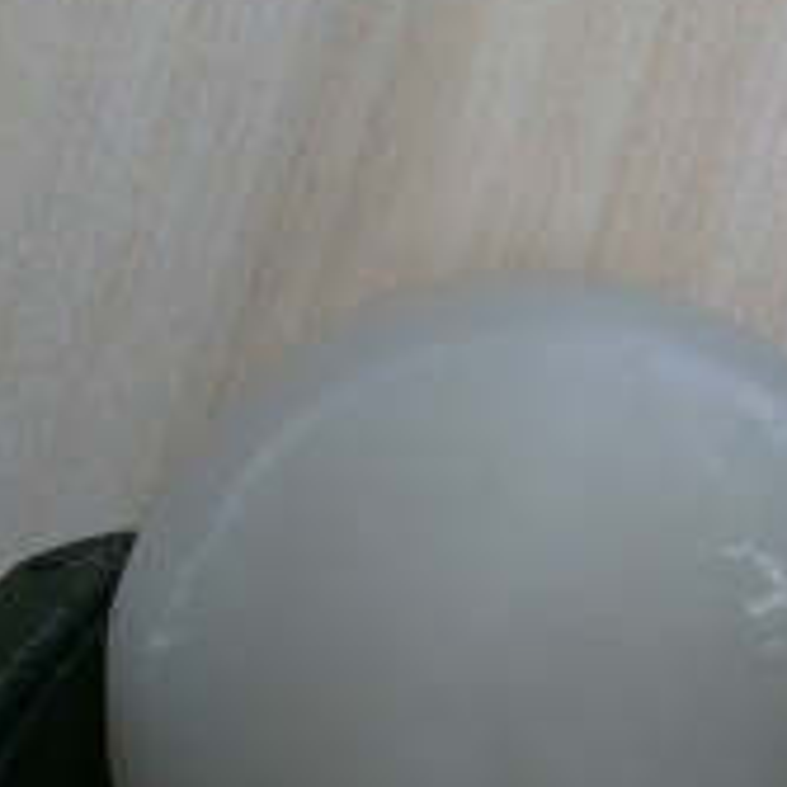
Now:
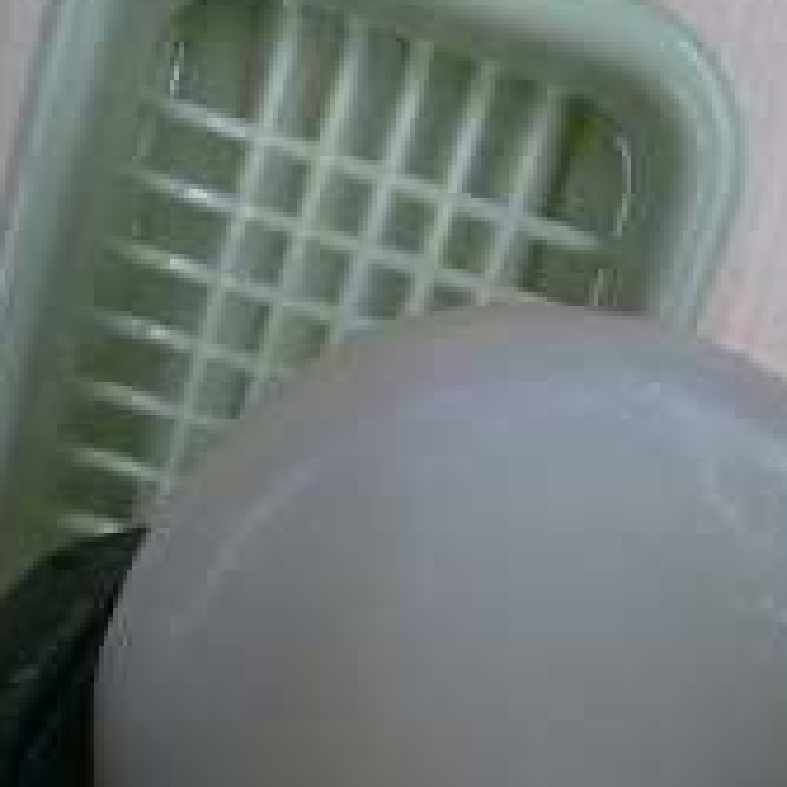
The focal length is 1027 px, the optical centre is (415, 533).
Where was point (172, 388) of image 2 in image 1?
out of view
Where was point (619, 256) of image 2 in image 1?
out of view
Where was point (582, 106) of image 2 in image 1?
out of view
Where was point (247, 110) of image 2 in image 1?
out of view
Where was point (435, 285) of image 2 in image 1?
out of view
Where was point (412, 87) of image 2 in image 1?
out of view
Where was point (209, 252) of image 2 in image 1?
out of view
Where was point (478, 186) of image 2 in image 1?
out of view
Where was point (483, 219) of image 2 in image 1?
out of view
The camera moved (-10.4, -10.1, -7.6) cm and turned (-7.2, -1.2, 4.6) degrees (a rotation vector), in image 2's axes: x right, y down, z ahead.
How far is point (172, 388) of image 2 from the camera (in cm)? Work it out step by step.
In image 1: out of view, so can't triangulate
Depth ≈ 14.6 cm
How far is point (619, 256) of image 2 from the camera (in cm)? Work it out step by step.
In image 1: out of view, so can't triangulate
Depth ≈ 13.5 cm
